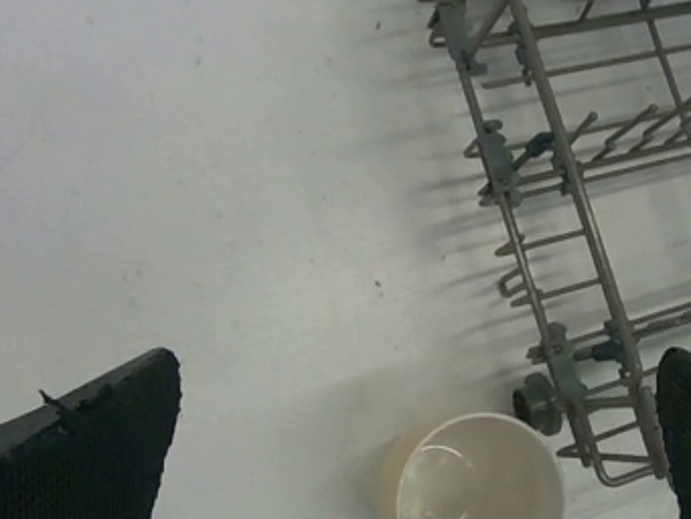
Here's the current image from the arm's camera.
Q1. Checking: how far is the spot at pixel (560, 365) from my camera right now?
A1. Around 372 millimetres.

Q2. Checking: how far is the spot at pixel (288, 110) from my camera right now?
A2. Around 467 millimetres.

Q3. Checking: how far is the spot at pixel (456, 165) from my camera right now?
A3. Around 475 millimetres.

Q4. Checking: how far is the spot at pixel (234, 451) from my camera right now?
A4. Around 429 millimetres.

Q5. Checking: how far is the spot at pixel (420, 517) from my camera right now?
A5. Around 433 millimetres.

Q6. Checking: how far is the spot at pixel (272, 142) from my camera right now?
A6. Around 462 millimetres.

